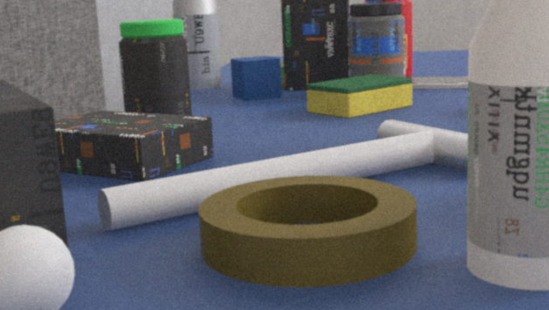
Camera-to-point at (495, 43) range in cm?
31.4 cm
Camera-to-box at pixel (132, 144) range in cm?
54.4 cm
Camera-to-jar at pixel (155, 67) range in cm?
70.3 cm
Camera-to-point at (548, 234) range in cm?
32.1 cm
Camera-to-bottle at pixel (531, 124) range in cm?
31.1 cm
